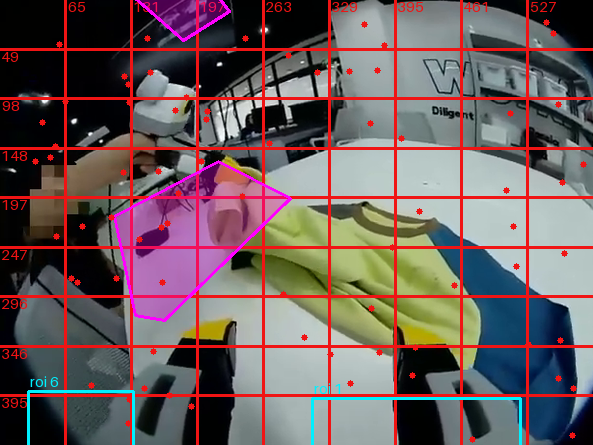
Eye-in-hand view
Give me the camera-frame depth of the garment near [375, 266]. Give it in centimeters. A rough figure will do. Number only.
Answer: 18
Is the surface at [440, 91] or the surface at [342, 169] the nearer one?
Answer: surface at [342, 169]
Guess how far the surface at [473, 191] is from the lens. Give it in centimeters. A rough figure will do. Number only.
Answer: 31
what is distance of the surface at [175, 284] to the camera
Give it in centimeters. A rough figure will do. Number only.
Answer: 26
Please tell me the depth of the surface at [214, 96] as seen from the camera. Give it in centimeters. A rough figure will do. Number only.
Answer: 480
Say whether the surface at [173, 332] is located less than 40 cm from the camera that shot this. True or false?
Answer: True.
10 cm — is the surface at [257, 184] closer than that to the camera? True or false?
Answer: False.
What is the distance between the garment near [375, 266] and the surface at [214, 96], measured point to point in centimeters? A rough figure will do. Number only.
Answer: 648
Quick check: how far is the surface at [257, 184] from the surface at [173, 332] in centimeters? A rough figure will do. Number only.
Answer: 21
